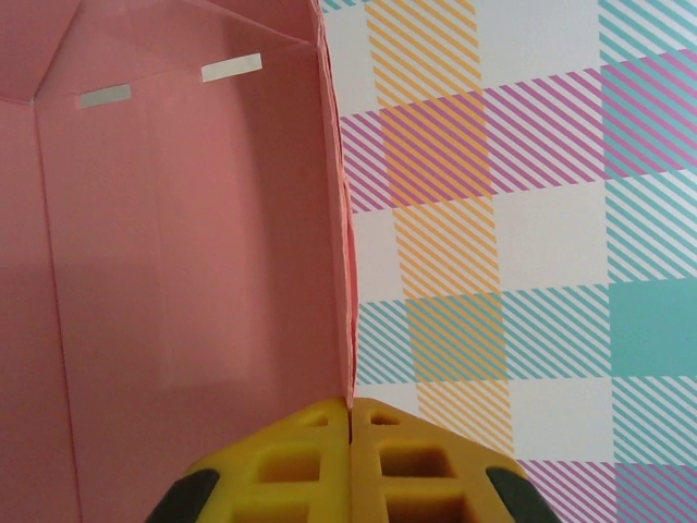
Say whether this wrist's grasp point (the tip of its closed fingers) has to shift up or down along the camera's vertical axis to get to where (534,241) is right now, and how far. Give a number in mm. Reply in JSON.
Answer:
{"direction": "up", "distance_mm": 53}

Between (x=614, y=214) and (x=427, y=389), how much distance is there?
227 mm

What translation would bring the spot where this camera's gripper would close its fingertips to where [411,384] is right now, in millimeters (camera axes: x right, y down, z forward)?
(66, 85, 331)

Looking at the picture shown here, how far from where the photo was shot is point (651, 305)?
349 millimetres

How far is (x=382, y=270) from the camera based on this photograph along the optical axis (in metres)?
0.403

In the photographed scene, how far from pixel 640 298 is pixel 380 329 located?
22.3cm

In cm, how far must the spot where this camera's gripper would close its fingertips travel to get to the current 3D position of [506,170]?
31.5

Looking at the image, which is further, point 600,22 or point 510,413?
point 510,413

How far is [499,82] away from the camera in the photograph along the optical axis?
34.0 cm

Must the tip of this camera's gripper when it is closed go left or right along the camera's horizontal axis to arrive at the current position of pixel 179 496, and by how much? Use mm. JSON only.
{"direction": "left", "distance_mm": 24}

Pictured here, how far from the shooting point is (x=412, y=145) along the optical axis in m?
0.369

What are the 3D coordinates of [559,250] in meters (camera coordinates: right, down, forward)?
(0.182, -0.011, 0.358)

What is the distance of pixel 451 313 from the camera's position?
1.300 feet

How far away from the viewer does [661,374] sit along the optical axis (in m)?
0.360

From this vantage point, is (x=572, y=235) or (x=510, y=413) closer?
(x=572, y=235)

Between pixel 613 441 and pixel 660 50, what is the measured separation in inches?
12.83

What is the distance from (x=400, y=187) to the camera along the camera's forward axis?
38.1cm

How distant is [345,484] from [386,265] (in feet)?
1.126

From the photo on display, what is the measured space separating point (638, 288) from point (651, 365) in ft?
0.230

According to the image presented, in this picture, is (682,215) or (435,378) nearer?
(682,215)

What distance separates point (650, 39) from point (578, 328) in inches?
8.97

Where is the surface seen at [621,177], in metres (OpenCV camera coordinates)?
(0.218, -0.067, 0.333)

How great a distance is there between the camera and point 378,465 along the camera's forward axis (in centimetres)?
6.4

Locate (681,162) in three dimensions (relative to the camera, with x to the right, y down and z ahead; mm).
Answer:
(256, -76, 321)

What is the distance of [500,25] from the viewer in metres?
0.330
